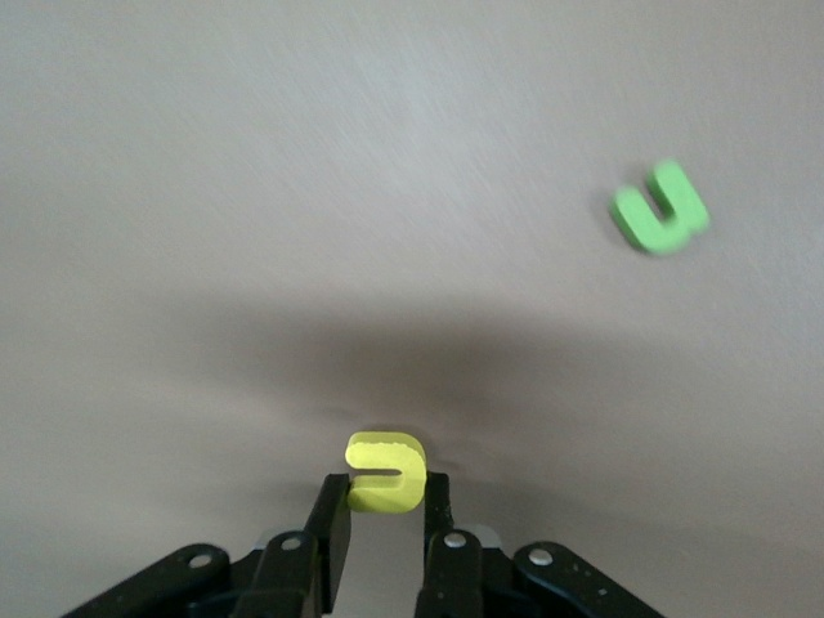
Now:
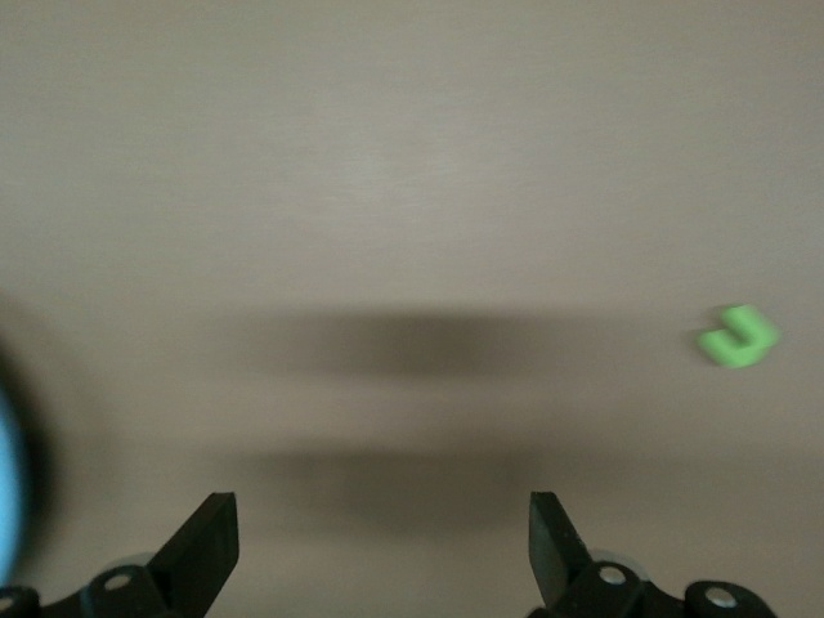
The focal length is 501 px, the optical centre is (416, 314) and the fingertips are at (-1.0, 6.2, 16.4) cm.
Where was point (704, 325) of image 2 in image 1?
[627, 186]
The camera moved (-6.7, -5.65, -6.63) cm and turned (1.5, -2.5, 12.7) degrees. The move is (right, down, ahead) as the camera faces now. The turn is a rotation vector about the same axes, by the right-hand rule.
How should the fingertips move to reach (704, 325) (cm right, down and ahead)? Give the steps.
In image 1: (627, 186)
Lens distortion: small
With the camera's turn undone = (627, 186) rotated by (-1.5, 2.5, -12.7) degrees = (619, 152)
Disparity in y = 152 − 325 = -173 px
Pixels from centre = 152 − 314 = -162 px
Depth = (focal length × move down − pixels from centre × move ahead) / disparity = (501 × (-5.65) − (-162) × (-6.63)) / (-173) = (-2830.65 − 1074.06) / (-173) = -3904.71 / (-173) = 22.6 cm
Right of the camera ≈ 13.2 cm
Down from the camera ≈ 0.5 cm
From the fingertips = (right, down, depth) − fingertips = (13.2, 0.5, 22.6) − (-1.0, 6.2, 16.4) = (14.2, -5.7, 6.2) cm
Between the fingers? no
